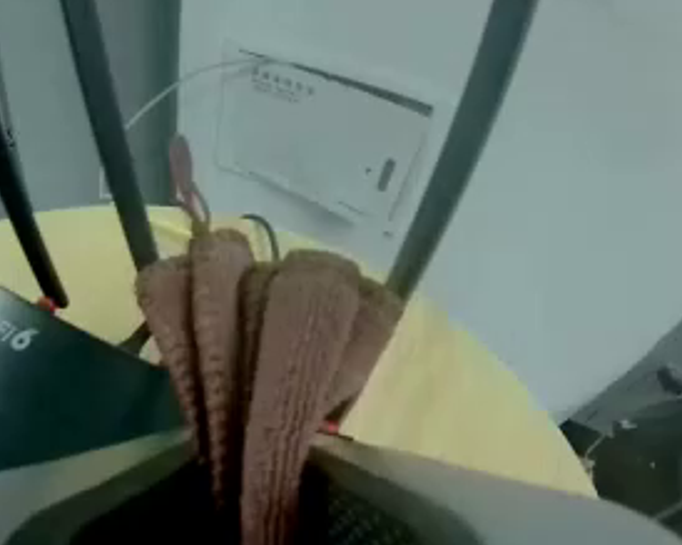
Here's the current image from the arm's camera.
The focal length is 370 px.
(1) With the spot at pixel (471, 367) as zero, what's the depth of the spot at pixel (215, 8) (cm)?
Solution: 17.3 centimetres
(2) Range to the spot at pixel (95, 242) (cm)?
Solution: 25.2 centimetres
(3) What's the z-distance of the spot at pixel (324, 13) from the camera (cm)?
Solution: 41.9 centimetres
